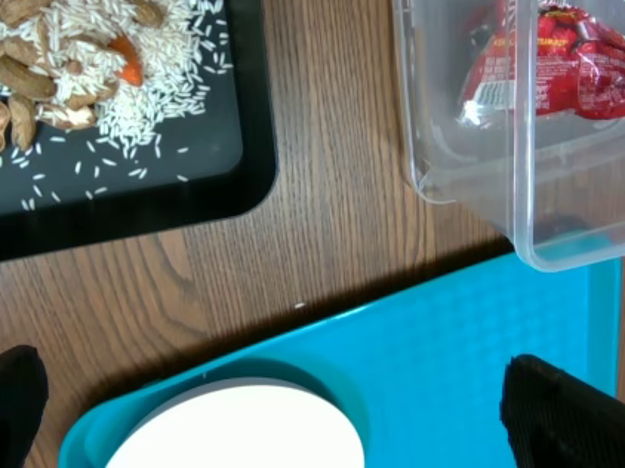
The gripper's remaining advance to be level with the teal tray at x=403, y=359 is 7.6 inches.
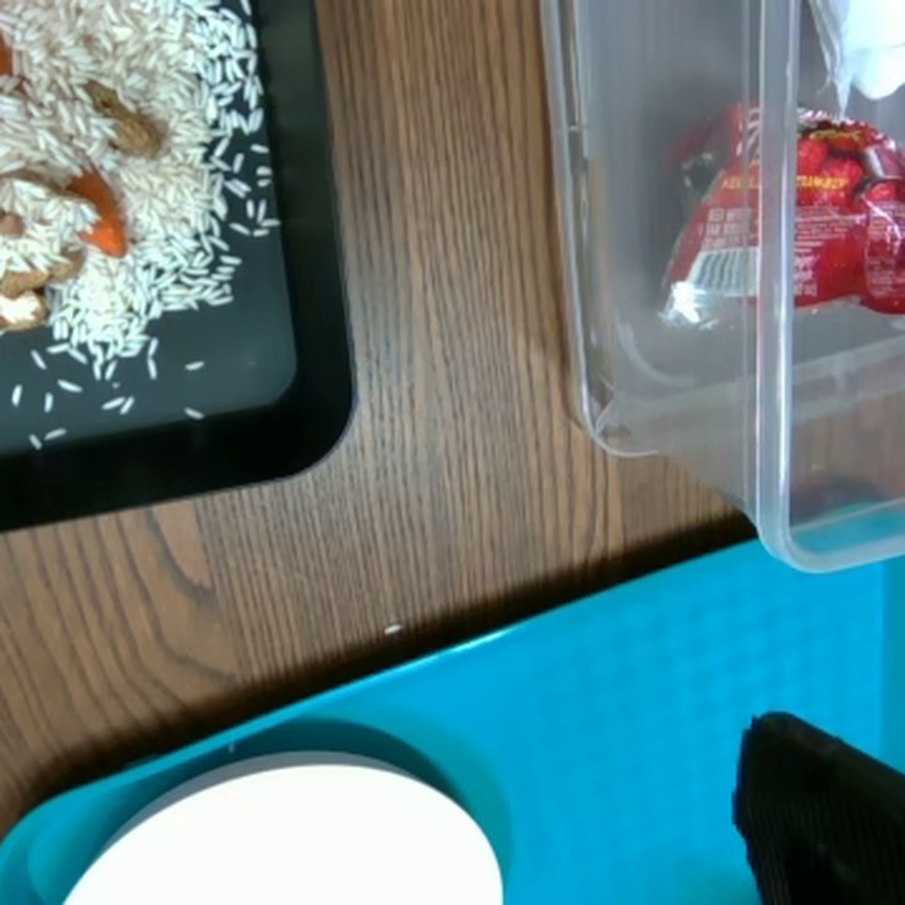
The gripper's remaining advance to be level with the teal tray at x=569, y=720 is 7.6 inches.
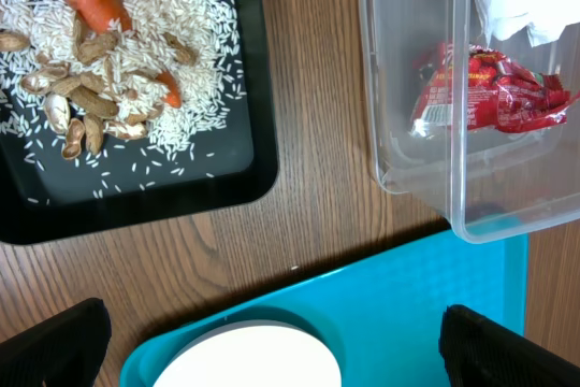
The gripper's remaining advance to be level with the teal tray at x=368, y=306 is 7.6 inches.
